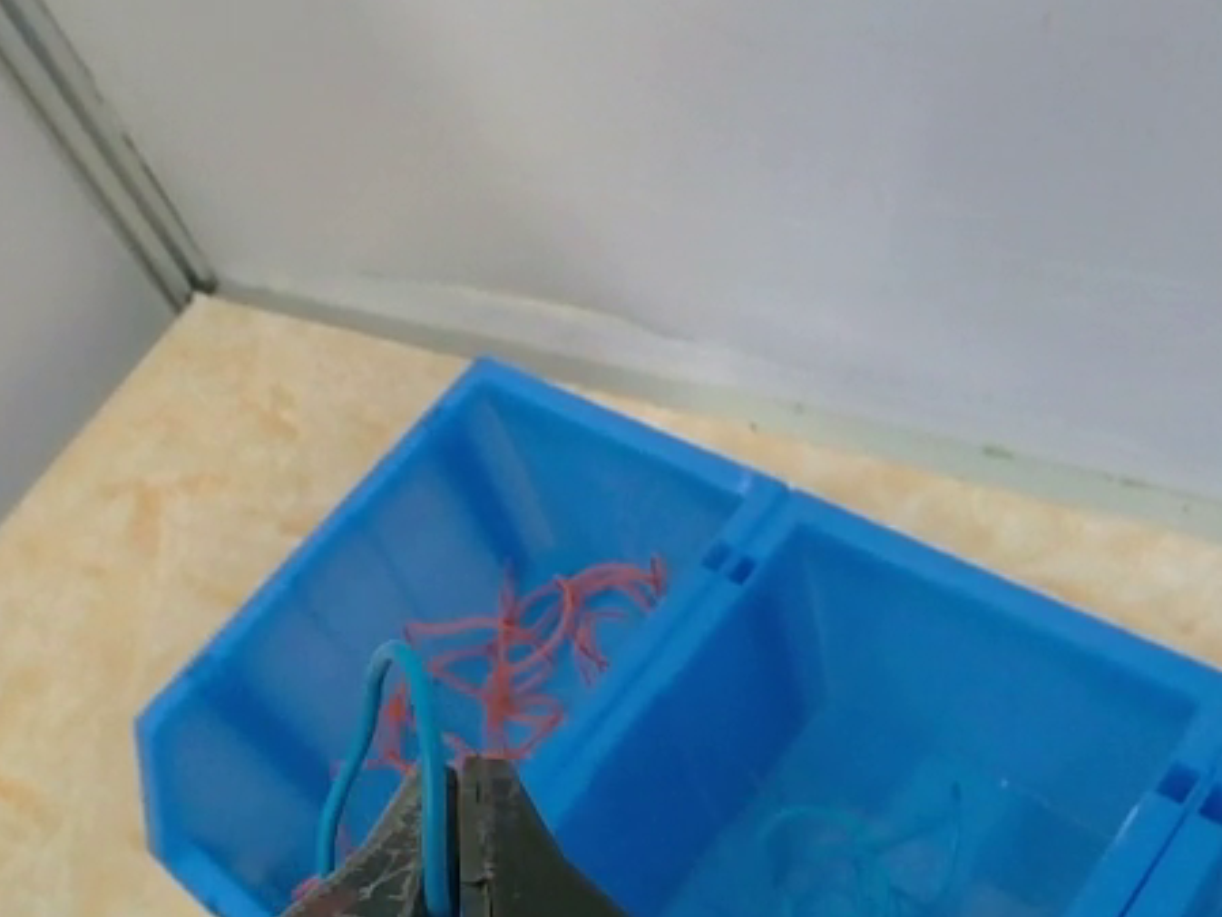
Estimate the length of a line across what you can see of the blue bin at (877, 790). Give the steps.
Physical span ≈ 15.0 cm
Edges: (637, 682), (1131, 896)
Span in the image = √((1131 - 637)² + (896 - 682)²) = 538 px
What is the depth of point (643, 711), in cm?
37.4
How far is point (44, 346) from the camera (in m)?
0.749
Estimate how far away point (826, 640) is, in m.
0.433
